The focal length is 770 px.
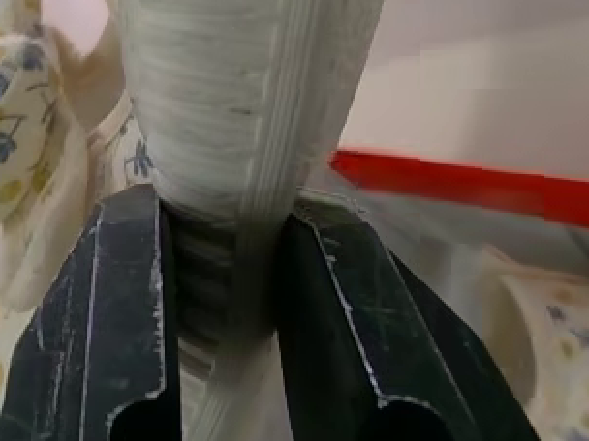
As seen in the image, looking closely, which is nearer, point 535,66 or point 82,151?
point 82,151

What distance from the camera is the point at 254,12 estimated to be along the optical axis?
7.1 centimetres

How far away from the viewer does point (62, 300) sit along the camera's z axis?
69 mm

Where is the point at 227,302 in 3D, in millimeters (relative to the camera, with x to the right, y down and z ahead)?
(-8, 10, 90)

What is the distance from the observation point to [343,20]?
73 millimetres

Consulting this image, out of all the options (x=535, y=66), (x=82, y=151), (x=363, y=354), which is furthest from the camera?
(x=535, y=66)

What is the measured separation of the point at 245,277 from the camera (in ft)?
0.290

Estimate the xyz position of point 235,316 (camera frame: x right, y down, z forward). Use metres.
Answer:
(-0.007, 0.011, 0.092)

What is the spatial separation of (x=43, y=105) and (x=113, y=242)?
0.114 meters

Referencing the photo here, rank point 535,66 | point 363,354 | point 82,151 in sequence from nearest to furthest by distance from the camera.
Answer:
point 363,354
point 82,151
point 535,66

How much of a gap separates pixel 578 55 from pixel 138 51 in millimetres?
236

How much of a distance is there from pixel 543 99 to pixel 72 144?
0.568 feet

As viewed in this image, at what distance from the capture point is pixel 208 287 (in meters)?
0.089

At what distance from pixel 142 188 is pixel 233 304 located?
0.057 ft

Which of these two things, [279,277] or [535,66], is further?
[535,66]

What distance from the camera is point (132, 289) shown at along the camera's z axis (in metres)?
0.070

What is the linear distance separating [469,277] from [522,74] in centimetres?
9.5

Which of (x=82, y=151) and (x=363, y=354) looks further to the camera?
(x=82, y=151)

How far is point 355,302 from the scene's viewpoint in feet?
0.238

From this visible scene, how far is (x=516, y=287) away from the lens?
22.0 cm

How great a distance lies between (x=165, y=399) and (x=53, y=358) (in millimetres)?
11

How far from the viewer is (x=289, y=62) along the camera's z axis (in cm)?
7.3

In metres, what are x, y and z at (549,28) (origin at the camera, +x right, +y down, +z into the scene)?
(0.090, -0.070, 0.290)
